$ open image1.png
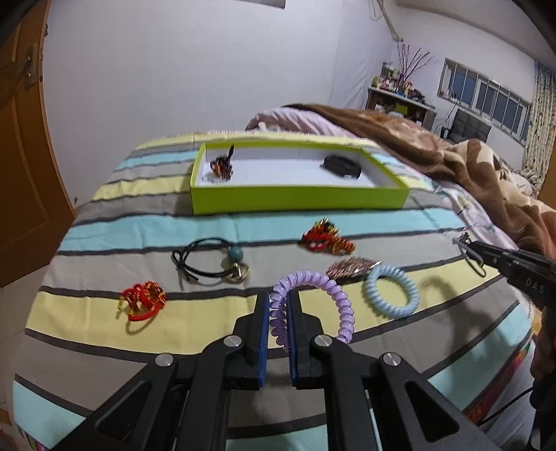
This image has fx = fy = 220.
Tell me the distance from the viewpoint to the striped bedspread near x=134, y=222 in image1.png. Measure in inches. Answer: 8.3 inches
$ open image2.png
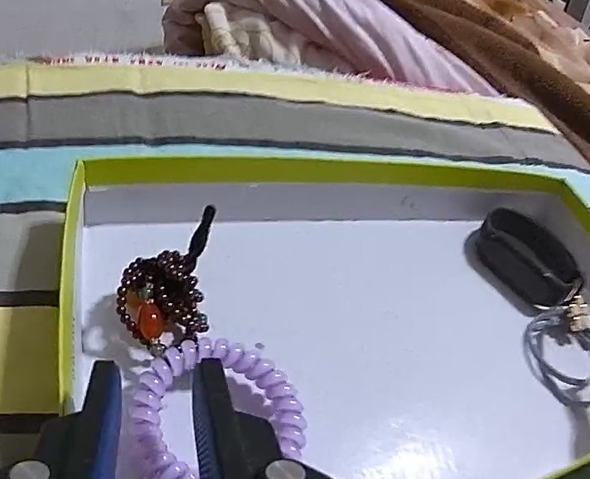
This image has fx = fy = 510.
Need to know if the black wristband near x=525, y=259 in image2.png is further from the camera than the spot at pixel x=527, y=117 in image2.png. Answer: No
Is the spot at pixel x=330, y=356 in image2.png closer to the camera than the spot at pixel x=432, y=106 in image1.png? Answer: Yes
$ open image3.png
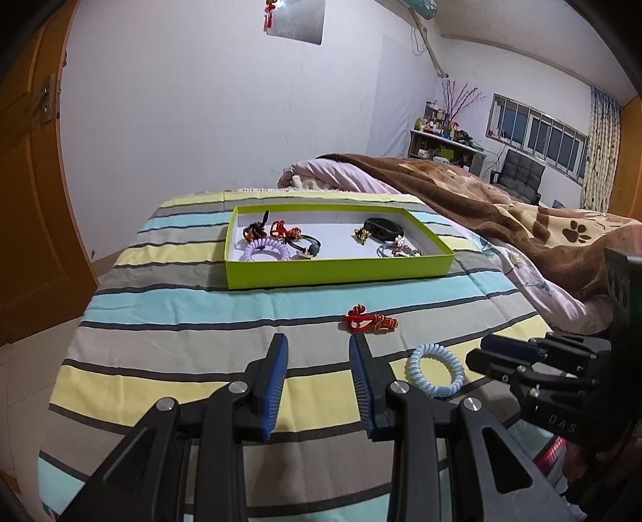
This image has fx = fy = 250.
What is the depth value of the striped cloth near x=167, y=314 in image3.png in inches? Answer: 8.1 inches
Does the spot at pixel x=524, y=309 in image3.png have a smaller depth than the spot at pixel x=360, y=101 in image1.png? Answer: Yes
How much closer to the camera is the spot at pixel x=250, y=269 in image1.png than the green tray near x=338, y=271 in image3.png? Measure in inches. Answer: 2.9 inches
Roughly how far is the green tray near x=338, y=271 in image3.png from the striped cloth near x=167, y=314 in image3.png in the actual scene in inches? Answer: 7.0 inches
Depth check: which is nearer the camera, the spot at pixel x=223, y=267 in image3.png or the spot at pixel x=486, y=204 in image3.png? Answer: The spot at pixel x=223, y=267 in image3.png
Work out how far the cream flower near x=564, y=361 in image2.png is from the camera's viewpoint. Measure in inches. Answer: 8.6 inches
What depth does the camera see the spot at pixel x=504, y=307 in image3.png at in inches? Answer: 10.2 inches
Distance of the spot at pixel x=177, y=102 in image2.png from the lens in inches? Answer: 11.4 inches
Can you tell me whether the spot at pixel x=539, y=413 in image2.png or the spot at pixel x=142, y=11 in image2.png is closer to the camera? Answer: The spot at pixel x=539, y=413 in image2.png
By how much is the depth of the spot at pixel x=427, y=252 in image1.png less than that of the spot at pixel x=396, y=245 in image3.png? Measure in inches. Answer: 4.6 inches
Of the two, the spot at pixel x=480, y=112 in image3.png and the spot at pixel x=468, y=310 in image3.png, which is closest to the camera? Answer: The spot at pixel x=468, y=310 in image3.png
